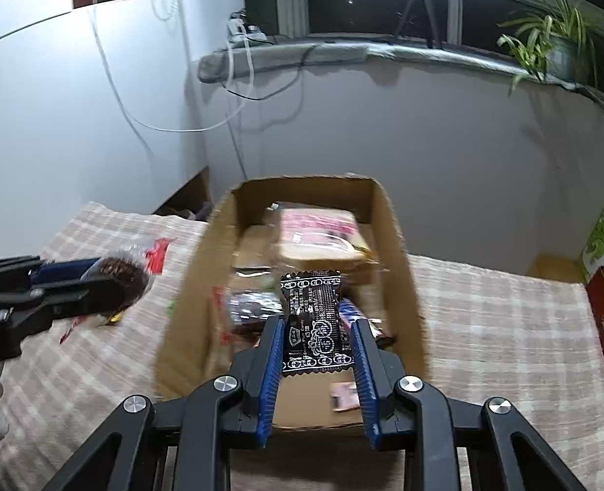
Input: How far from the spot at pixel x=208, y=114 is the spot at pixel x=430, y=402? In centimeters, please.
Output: 80.4 centimeters
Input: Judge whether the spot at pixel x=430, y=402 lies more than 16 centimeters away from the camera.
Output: no
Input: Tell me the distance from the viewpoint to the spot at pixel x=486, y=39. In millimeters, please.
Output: 844 millimeters
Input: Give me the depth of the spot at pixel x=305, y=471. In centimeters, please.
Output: 15.8 centimeters
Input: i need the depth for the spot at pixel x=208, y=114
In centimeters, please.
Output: 71.2 centimeters
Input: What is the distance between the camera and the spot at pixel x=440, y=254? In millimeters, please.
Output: 726 millimeters
